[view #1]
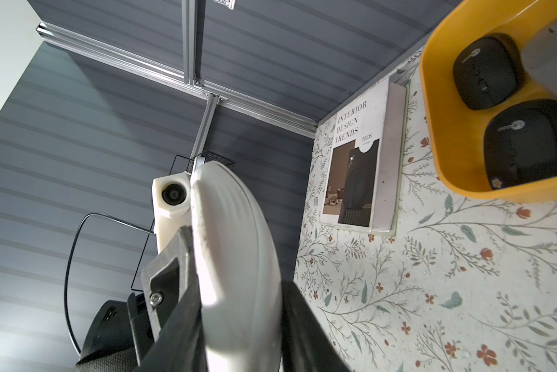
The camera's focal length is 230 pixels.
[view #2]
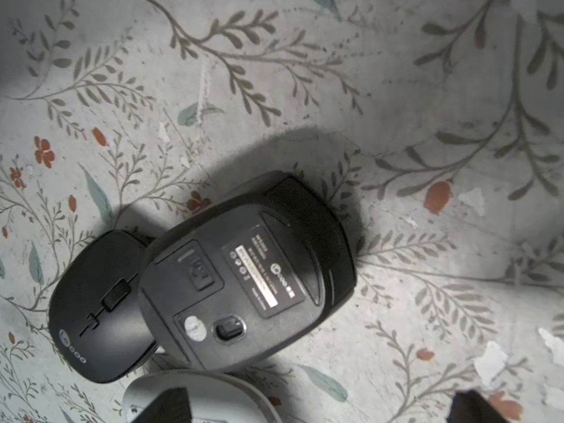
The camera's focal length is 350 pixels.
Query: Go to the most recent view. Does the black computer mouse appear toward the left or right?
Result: left
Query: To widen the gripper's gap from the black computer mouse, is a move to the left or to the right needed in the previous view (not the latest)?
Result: left
